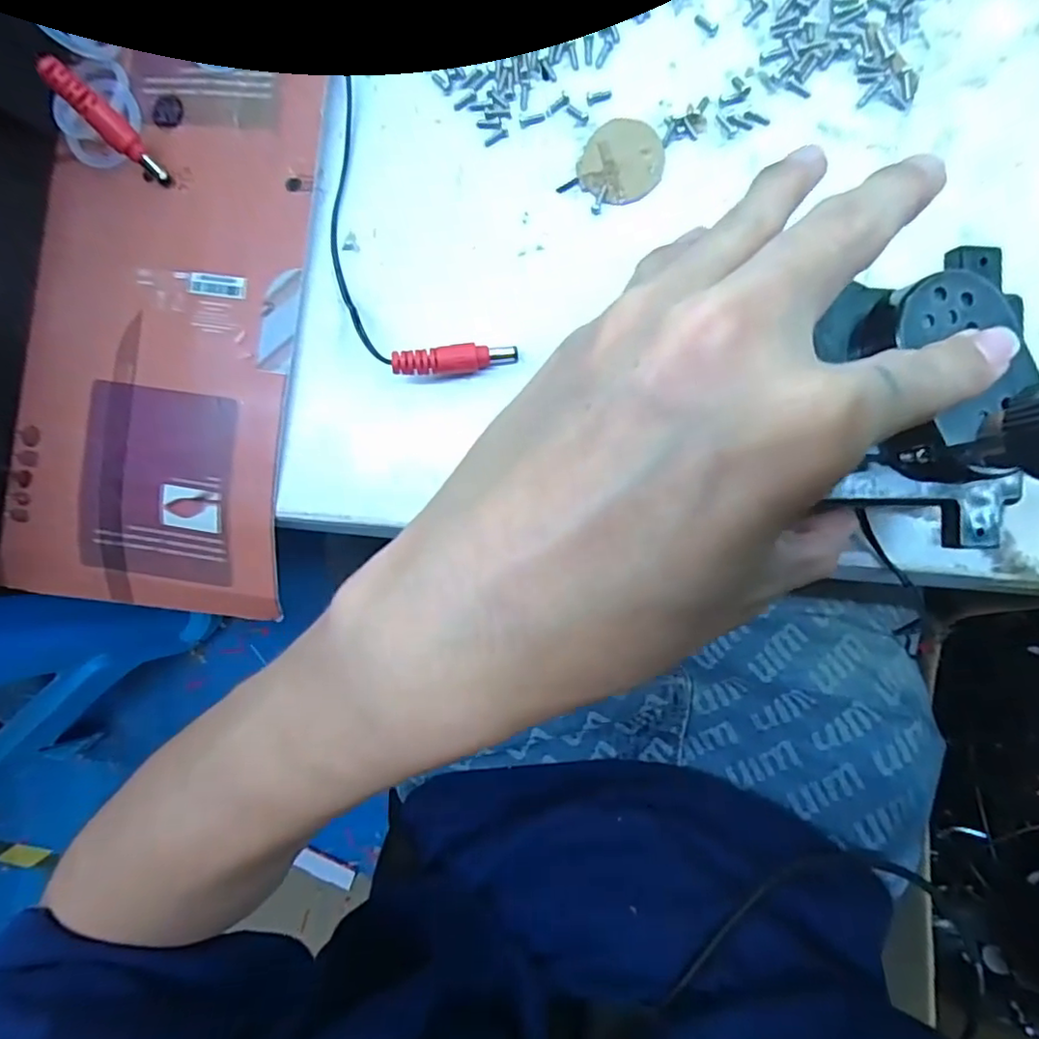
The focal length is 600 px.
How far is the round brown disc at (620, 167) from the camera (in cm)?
21.3
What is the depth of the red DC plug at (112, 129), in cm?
22.2
